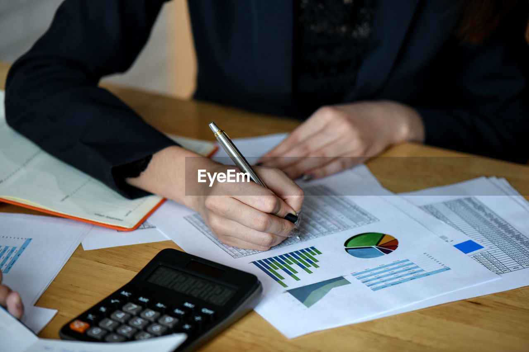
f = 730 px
Looking through the camera, the silver pen located at (243, 163) is about sixty-five centimetres away.
The calculator lies at roughly fifty-six centimetres from the camera.
Straight-line distance, the spot at pixel (179, 194) to the silver pen located at (243, 163): nine centimetres.
Measured in 3D, the distance from the calculator located at (170, 302) to the document with numbers located at (334, 253) is sixteen centimetres.
The z-distance from the camera to the document with numbers located at (334, 253) is sixty-four centimetres.
